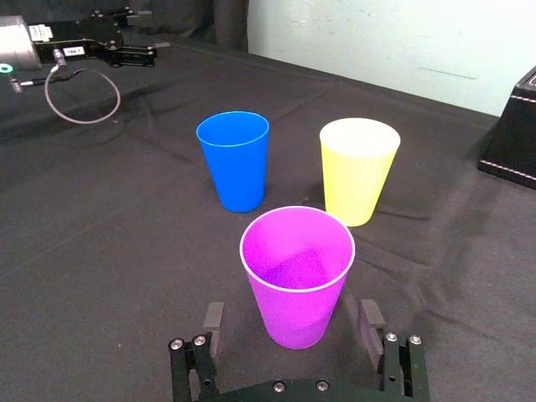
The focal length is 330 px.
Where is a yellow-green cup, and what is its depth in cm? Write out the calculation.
Location: (360, 146)
Endpoints: (322, 157), (383, 181)
Size in pixels = √((383 - 322)² + (181 - 157)²) = 66 px
Actual size ≈ 5.4 cm
Depth = focal length × actual size / size in pixels = 330 × 5.4 / 66 = 27.0 cm
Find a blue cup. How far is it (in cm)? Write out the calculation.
Location: (233, 137)
Endpoints: (232, 111), (232, 211)
Size in pixels = 211 - 111 = 100 px
Actual size ≈ 9.5 cm
Depth = focal length × actual size / size in pixels = 330 × 9.5 / 100 = 31.4 cm
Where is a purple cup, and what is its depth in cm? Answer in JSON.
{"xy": [296, 249], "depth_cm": 22.4}
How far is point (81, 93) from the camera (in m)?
0.576
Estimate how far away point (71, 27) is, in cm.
39.2
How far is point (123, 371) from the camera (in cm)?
21.4
